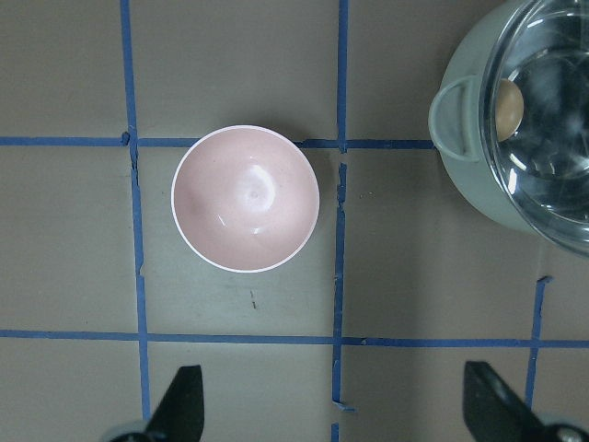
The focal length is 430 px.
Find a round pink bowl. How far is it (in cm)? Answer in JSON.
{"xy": [246, 191], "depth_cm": 48.8}
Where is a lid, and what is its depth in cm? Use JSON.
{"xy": [540, 51], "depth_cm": 41.5}
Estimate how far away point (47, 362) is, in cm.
53.5
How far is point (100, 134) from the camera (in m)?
0.487
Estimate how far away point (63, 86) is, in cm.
47.9
